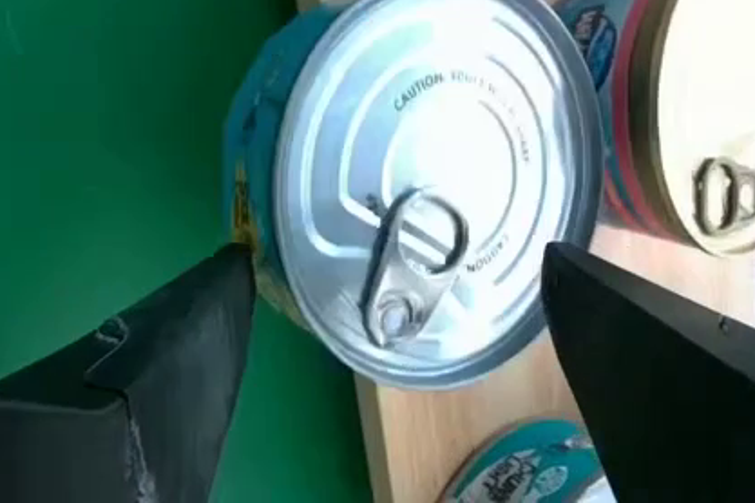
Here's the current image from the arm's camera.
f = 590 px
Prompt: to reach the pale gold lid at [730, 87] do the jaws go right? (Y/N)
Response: Y

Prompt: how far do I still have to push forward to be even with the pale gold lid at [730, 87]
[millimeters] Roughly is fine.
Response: 56

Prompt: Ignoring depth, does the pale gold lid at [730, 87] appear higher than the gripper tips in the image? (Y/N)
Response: Y

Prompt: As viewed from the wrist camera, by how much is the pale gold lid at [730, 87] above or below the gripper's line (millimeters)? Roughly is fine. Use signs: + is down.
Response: -23

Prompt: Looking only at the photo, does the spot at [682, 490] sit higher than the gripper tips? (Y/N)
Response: N

